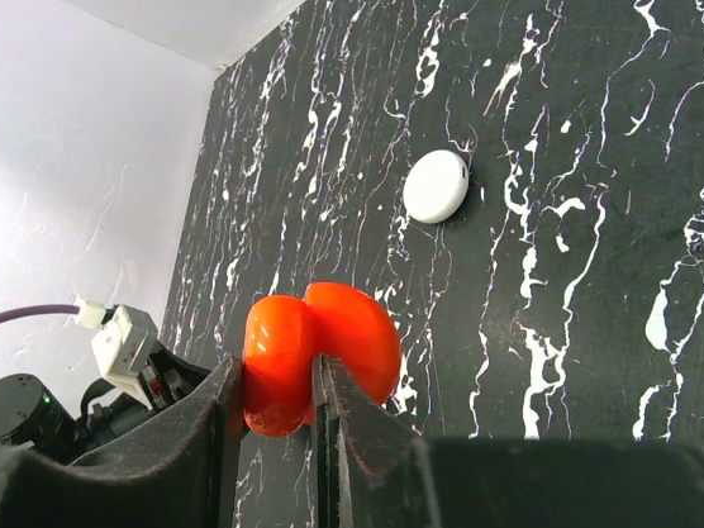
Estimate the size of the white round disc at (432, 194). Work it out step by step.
Actual span ≈ 4.8 cm
Edges: (419, 221), (453, 153)
Span in the image = sqrt((453 - 419)^2 + (221 - 153)^2) = 76 px
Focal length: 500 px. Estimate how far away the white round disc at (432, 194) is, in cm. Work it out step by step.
Distance from the camera = focal length * actual span / span in the image = 500 * 4.8 / 76 = 31.6 cm
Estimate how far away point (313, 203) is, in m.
0.495
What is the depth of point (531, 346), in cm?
26.7
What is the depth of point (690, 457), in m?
0.034
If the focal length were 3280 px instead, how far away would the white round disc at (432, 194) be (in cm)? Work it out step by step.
Distance from the camera = focal length * actual span / span in the image = 3280 * 4.8 / 76 = 207.2 cm
